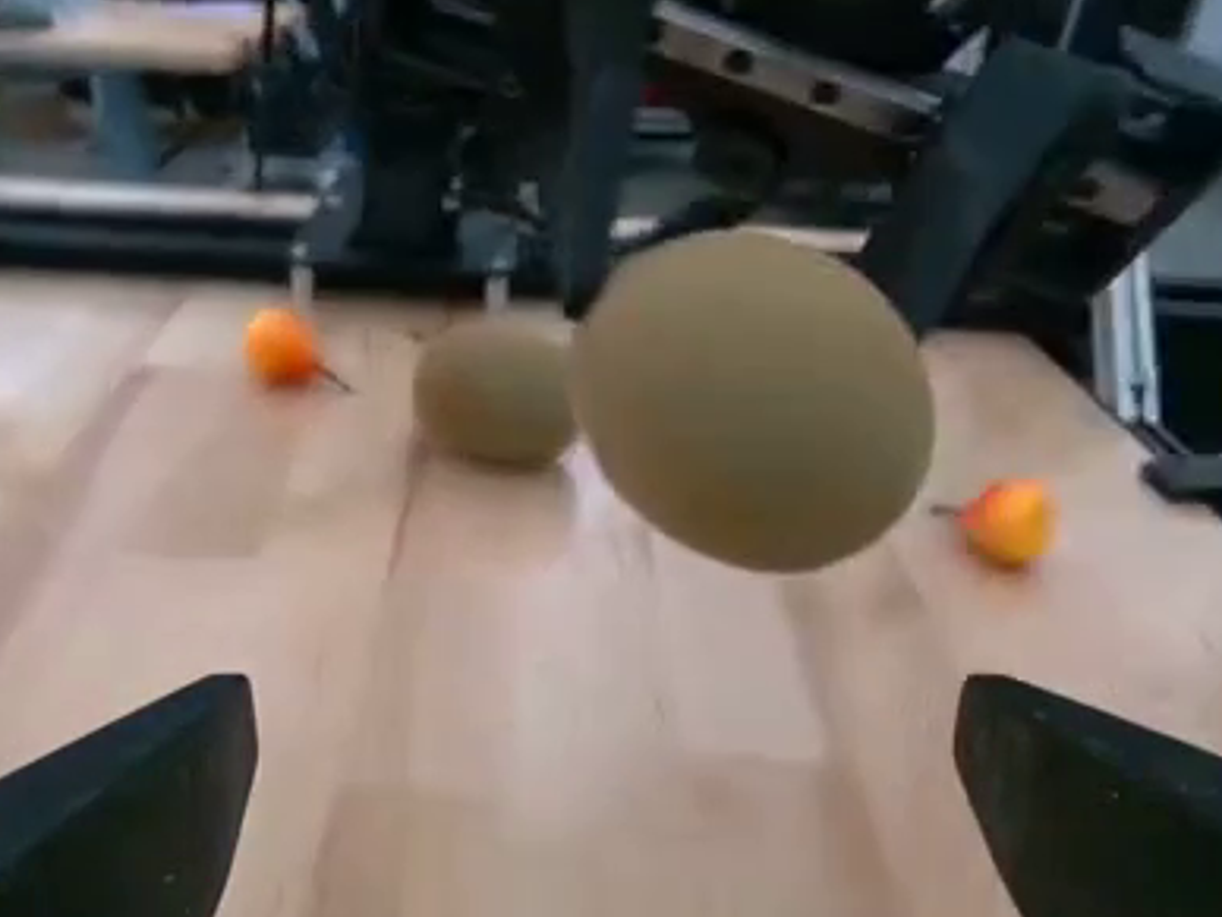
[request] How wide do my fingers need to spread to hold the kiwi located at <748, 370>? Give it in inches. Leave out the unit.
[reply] 2.3
